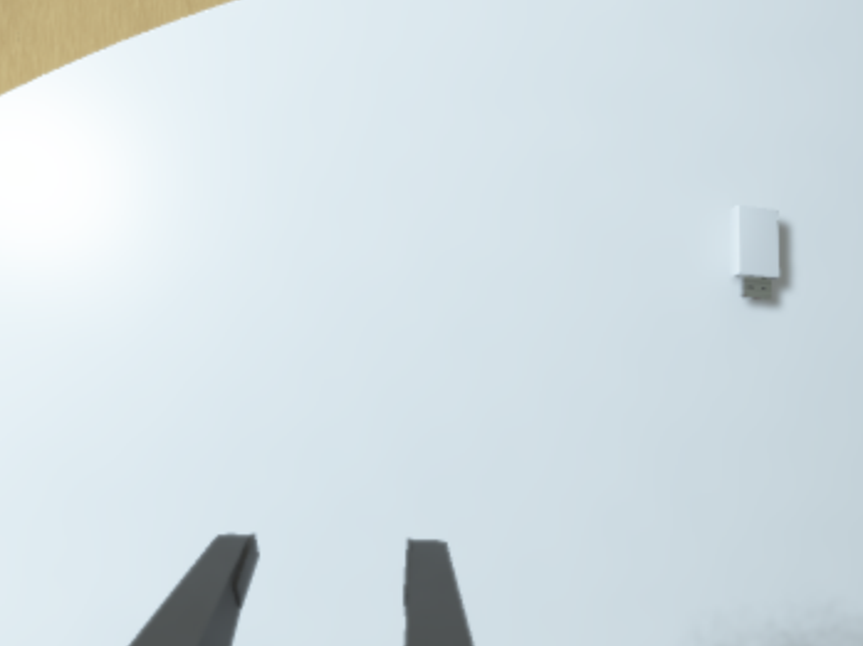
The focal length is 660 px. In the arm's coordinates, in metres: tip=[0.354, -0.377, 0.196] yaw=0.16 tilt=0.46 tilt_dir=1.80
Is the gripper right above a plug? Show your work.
Plug: pixel (755, 251)
Where the gripper would land: (401, 459)
Offset right in the image ≈ 0.149 m
Offset up in the image ≈ 0.086 m
Image right, in the arm's axes = (cos(yaw), sin(yaw)) = (cos(0.16), sin(0.16)) = (0.987, 0.159)
Image up, in the arm's axes = (-sin(yaw), cos(yaw)) = (-0.159, 0.987)
Move = offset right · image right + offset up · image up = 0.149 · (0.987, 0.159) + 0.086 · (-0.159, 0.987) = (0.133, 0.109) m
Target = tip + move = (0.354, -0.377) + (0.133, 0.109) = (0.487, -0.268) m
Distance to move = √(0.133² + 0.109²) = 0.172 m
Lined up (within 0.02 m)? 0.172 ≥ 0.02, so no
